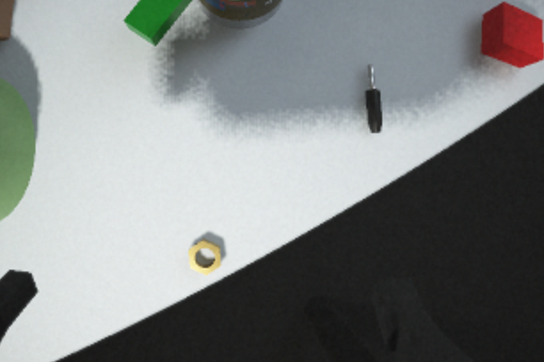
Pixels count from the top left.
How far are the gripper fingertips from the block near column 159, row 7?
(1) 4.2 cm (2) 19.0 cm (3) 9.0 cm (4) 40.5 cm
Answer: 2
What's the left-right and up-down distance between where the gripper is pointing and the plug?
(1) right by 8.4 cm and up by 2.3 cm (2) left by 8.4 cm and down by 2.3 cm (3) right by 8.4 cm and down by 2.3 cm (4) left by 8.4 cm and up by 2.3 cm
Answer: 1
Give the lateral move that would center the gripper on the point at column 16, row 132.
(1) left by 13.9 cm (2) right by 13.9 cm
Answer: 1
